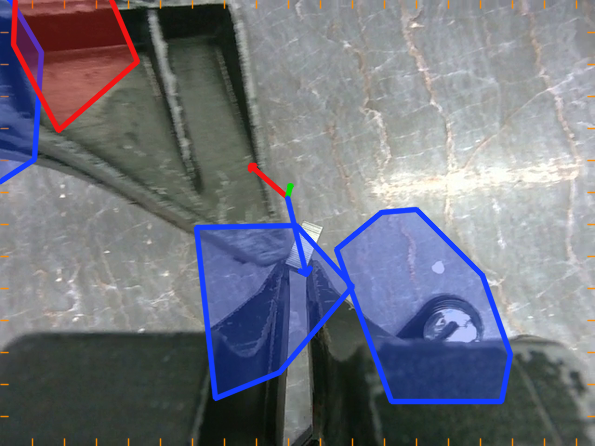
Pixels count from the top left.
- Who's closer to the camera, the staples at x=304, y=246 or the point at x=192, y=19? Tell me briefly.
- The point at x=192, y=19 is closest.
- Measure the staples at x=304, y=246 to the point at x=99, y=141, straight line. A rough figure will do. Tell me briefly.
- Roughly 7 cm in a straight line.
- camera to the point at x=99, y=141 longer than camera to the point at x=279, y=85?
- No.
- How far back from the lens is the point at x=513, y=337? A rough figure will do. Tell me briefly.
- It's roughly 22 cm from the lens.
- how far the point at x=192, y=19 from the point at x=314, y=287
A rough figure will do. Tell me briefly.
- approx 8 cm
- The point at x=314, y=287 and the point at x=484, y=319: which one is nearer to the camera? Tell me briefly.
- The point at x=314, y=287 is nearer.
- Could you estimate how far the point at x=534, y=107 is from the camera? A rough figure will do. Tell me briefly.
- Its depth is about 22 cm.
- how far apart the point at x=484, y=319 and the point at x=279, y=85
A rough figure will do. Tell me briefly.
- 20 cm
